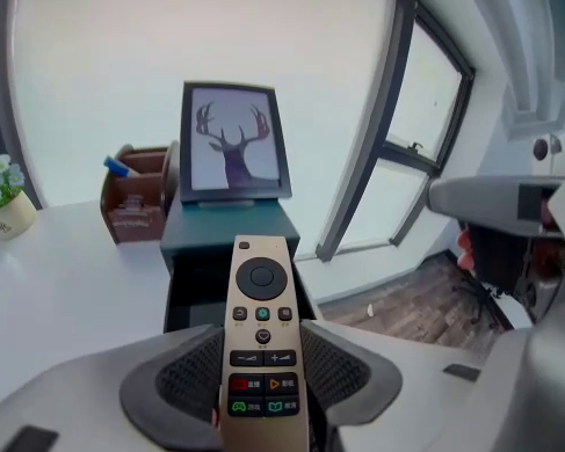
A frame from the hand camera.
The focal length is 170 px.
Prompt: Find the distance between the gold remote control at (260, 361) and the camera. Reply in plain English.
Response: 7.6 centimetres, roughly.

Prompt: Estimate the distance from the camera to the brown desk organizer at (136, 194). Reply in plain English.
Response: The brown desk organizer at (136, 194) sits about 20.4 centimetres away.

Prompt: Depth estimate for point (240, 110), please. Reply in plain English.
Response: 23.8 centimetres from the camera.

